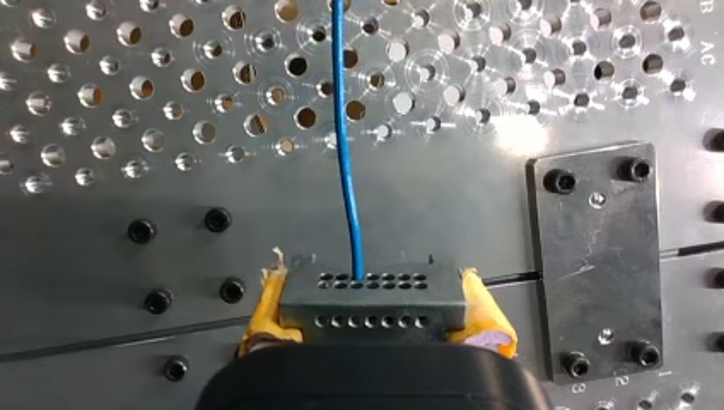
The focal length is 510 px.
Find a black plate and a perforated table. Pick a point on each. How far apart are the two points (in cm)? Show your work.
Black plate: pixel (598, 257), depth ≈ 21.7 cm
Perforated table: pixel (128, 110), depth ≈ 20.1 cm
Difference in the image plane ≈ 19.9 cm
Depth difference = 21.7 - 20.1 = 1.6 cm
Straight-line distance = √(difference in the image plane² + depth difference²) = √(19.9² + 1.6²) = 20.0 cm
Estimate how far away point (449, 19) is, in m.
0.200
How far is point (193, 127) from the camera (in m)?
0.203
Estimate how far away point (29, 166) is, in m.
0.203
